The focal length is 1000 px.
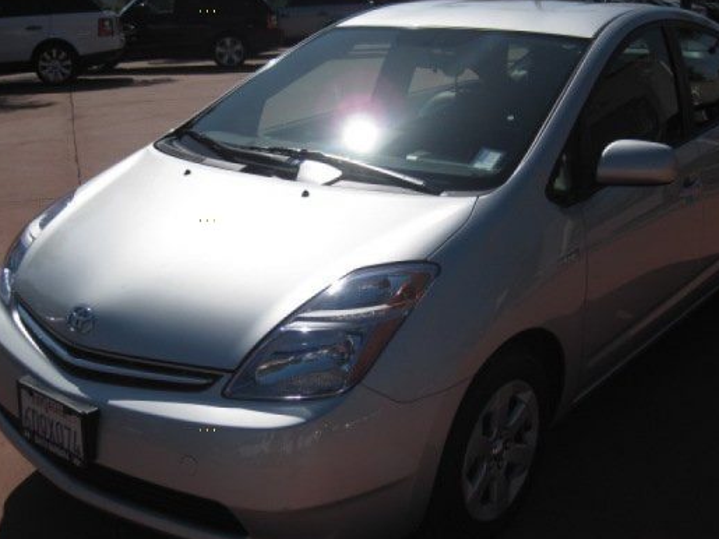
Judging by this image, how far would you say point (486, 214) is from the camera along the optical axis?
10.2ft

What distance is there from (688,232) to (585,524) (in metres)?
1.43

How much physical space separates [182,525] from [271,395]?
445 mm

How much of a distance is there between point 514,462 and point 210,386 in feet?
3.65

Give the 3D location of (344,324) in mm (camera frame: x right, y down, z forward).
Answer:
(-42, 151, 2744)

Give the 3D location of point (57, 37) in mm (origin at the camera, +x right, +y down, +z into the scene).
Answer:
(-5081, -3916, 16983)

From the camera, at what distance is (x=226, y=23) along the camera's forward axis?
1977 centimetres

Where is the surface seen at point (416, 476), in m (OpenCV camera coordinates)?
(0.16, 0.57, 2.77)

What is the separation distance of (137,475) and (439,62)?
2142 mm

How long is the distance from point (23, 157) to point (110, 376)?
7.52 metres

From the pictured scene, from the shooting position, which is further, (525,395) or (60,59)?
(60,59)

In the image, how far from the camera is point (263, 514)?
263 centimetres

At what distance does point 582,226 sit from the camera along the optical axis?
134 inches

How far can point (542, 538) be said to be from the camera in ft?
10.8

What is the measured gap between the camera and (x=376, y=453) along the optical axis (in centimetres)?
267

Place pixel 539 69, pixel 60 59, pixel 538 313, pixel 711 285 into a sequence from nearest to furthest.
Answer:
pixel 538 313 < pixel 539 69 < pixel 711 285 < pixel 60 59

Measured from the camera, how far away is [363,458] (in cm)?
265

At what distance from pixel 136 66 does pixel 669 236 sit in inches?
714

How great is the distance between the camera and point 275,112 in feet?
13.8

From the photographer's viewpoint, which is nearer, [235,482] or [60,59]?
[235,482]

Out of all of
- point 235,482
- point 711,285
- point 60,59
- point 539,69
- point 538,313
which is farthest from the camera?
point 60,59

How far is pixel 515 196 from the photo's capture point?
10.5 feet

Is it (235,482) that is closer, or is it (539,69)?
(235,482)
